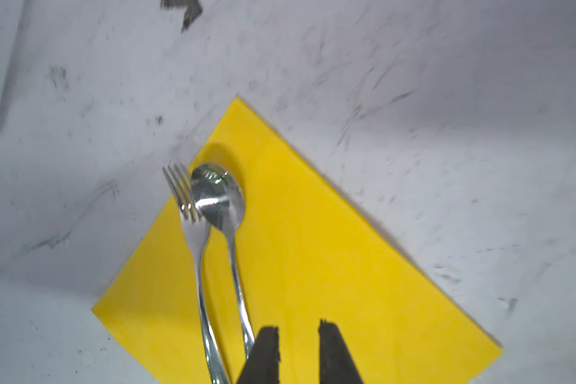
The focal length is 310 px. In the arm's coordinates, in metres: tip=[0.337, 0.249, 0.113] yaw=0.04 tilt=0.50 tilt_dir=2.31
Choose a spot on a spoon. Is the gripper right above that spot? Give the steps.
Spoon: pixel (218, 197)
Spot straight below the gripper: (345, 237)
Error right in the image ≈ -0.075 m
Error up in the image ≈ 0.022 m
Image right, in the arm's axes = (cos(yaw), sin(yaw)) = (cos(0.04), sin(0.04)) = (0.999, 0.040)
Image up, in the arm's axes = (-sin(yaw), cos(yaw)) = (-0.040, 0.999)
Move = error right × image right + error up × image up = -0.075 × (0.999, 0.040) + 0.022 × (-0.040, 0.999) = (-0.076, 0.019) m
New position = tip + move = (0.337, 0.249) + (-0.076, 0.019) = (0.261, 0.268) m
Distance to move = √((-0.076)² + 0.019²) = 0.078 m
Lined up (within 0.02 m)? 0.078 ≥ 0.02, so no
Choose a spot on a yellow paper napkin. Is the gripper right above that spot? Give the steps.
Yellow paper napkin: pixel (320, 268)
Spot straight below the gripper: (345, 237)
Error right in the image ≈ -0.016 m
Error up in the image ≈ -0.019 m
Image right, in the arm's axes = (cos(yaw), sin(yaw)) = (cos(0.04), sin(0.04)) = (0.999, 0.040)
Image up, in the arm's axes = (-sin(yaw), cos(yaw)) = (-0.040, 0.999)
Move = error right × image right + error up × image up = -0.016 × (0.999, 0.040) + (-0.019) × (-0.040, 0.999) = (-0.015, -0.020) m
New position = tip + move = (0.337, 0.249) + (-0.015, -0.020) = (0.322, 0.229) m
Distance to move = √((-0.015)² + (-0.020)²) = 0.025 m
Lined up (within 0.02 m)? 0.025 ≥ 0.02, so no
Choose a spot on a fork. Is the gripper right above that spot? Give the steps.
Fork: pixel (196, 227)
Spot straight below the gripper: (345, 237)
Error right in the image ≈ -0.103 m
Error up in the image ≈ -0.003 m
Image right, in the arm's axes = (cos(yaw), sin(yaw)) = (cos(0.04), sin(0.04)) = (0.999, 0.040)
Image up, in the arm's axes = (-sin(yaw), cos(yaw)) = (-0.040, 0.999)
Move = error right × image right + error up × image up = -0.103 × (0.999, 0.040) + (-0.003) × (-0.040, 0.999) = (-0.103, -0.007) m
New position = tip + move = (0.337, 0.249) + (-0.103, -0.007) = (0.234, 0.242) m
Distance to move = √((-0.103)² + (-0.007)²) = 0.103 m
Lined up (within 0.02 m)? 0.103 ≥ 0.02, so no
